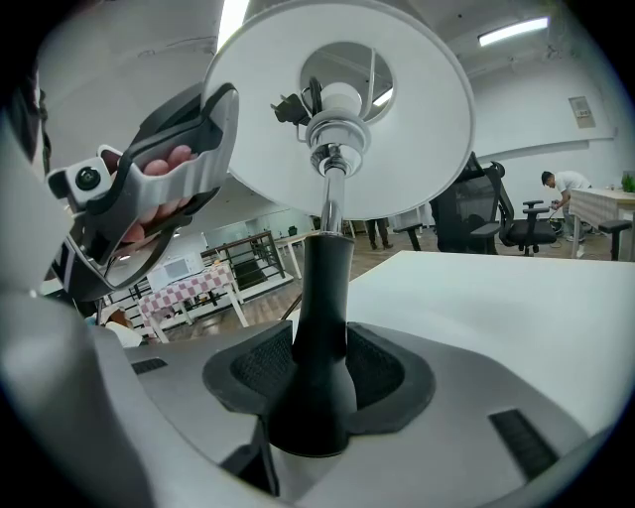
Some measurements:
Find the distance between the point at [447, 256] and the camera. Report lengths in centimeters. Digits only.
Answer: 31.6
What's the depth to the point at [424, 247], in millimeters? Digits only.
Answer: 2353
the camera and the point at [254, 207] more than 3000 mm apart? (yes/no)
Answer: yes
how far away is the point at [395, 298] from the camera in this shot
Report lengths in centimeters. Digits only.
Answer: 24.5
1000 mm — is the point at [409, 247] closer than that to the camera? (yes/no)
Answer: no
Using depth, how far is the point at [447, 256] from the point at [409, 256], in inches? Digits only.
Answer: 4.2
